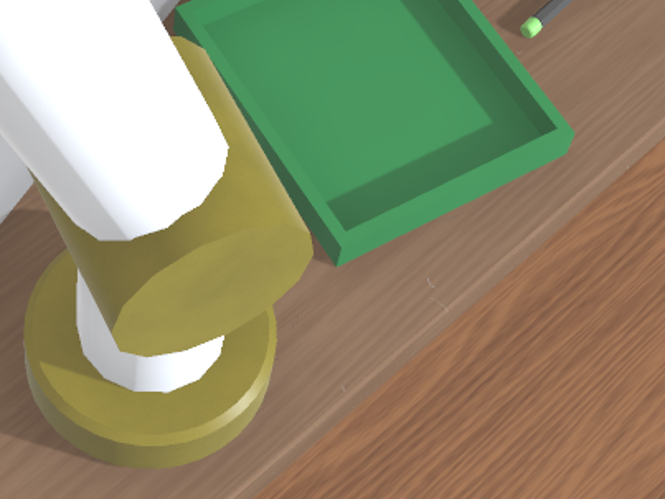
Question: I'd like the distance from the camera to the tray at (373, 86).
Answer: ~97.9 centimeters

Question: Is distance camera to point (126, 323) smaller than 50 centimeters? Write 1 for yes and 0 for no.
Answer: 0

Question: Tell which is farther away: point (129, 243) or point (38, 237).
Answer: point (38, 237)

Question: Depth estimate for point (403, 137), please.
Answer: ~96.4 centimeters

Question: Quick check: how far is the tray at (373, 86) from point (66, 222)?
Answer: ~29.1 centimeters

